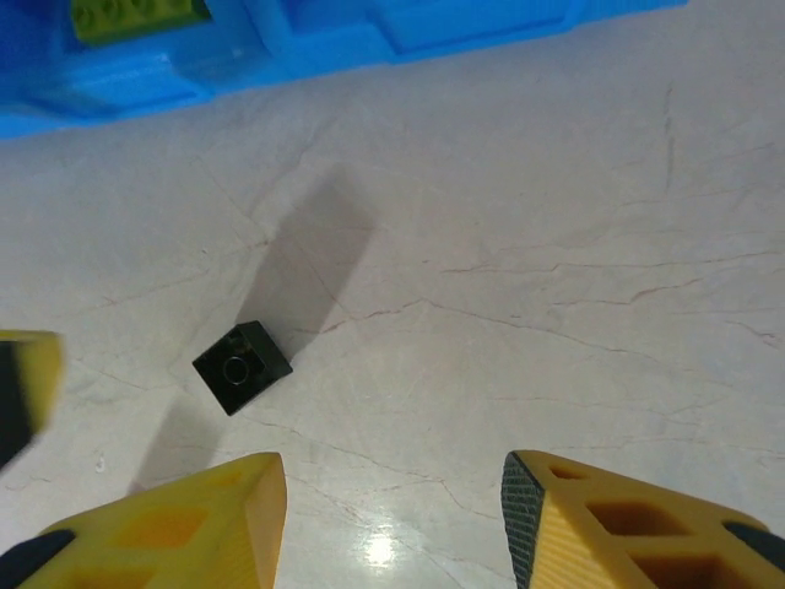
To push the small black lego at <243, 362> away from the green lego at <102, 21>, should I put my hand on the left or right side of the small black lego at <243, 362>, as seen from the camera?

Left.

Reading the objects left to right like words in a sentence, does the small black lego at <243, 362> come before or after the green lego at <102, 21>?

After.

